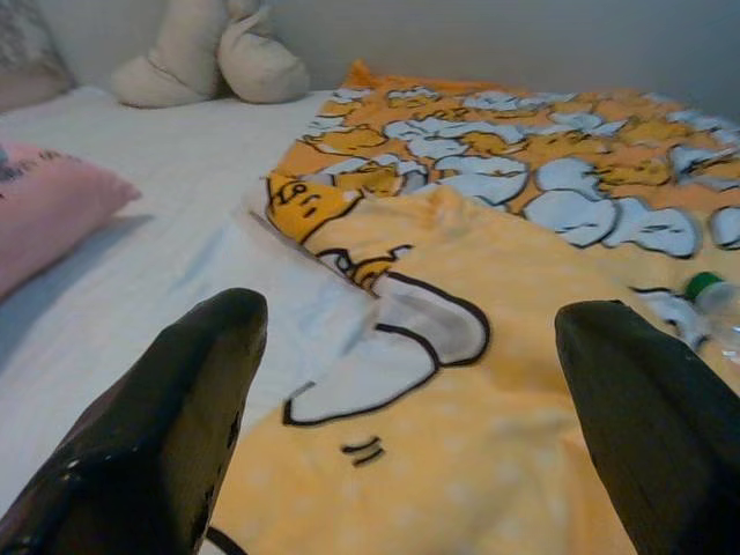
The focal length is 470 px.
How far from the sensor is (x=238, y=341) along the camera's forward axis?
8.7 centimetres

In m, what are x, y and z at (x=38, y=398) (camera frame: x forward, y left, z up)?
(0.319, 0.229, -0.080)

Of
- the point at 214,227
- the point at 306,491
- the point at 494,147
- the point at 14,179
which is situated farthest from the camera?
the point at 494,147

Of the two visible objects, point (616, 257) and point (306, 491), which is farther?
point (616, 257)

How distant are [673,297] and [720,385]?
1.203 ft

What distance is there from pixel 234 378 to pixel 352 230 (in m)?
0.36

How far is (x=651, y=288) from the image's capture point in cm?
38.9

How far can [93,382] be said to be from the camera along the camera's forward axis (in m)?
0.33

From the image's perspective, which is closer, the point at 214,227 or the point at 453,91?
the point at 214,227

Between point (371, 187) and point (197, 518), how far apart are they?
559 millimetres

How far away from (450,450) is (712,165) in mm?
647

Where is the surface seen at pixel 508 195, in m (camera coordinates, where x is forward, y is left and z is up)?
(0.572, -0.162, 0.103)

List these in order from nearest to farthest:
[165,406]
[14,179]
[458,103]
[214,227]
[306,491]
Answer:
1. [165,406]
2. [306,491]
3. [14,179]
4. [214,227]
5. [458,103]

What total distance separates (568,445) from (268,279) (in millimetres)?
291

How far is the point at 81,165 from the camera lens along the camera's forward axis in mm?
478

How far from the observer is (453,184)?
601 mm

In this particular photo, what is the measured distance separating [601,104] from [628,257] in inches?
28.04

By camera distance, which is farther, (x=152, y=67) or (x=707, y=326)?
(x=152, y=67)

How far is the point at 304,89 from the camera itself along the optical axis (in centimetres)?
111.1

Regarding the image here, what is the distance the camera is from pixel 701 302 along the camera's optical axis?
36.9cm

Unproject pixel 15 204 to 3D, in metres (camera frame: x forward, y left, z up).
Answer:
(0.396, 0.305, 0.065)

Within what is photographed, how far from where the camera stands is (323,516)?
8.63 inches

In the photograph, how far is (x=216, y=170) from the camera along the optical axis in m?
0.70
